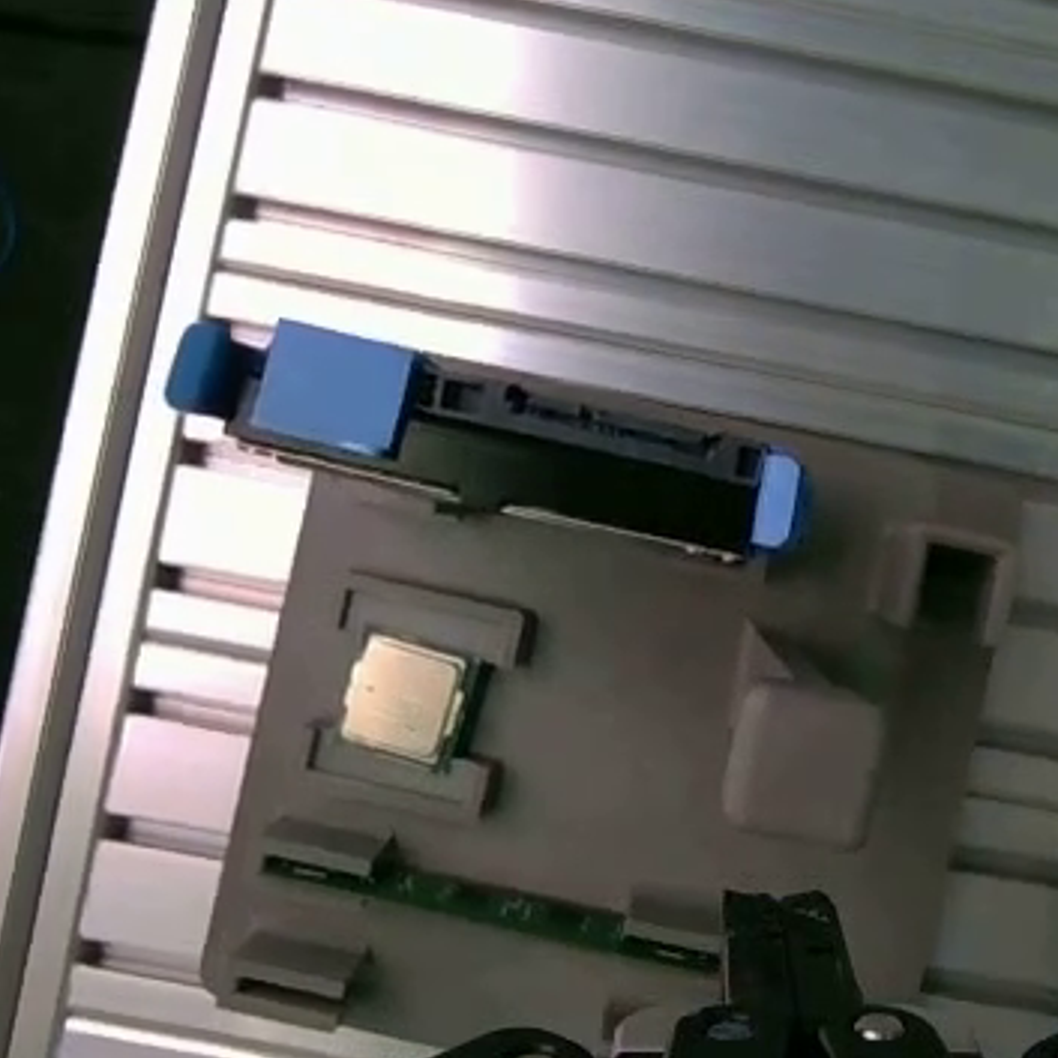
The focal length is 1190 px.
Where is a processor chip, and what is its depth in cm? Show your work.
Location: (406, 687)
Endpoints: (350, 683), (459, 715)
Size in pixels = √((459 - 350)² + (715 - 683)²) = 114 px
Actual size ≈ 3.3 cm
Depth = focal length · actual size / size in pixels = 1190 · 3.3 / 114 = 34.4 cm
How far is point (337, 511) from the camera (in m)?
0.363
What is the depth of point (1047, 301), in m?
0.378
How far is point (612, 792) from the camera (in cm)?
36.2
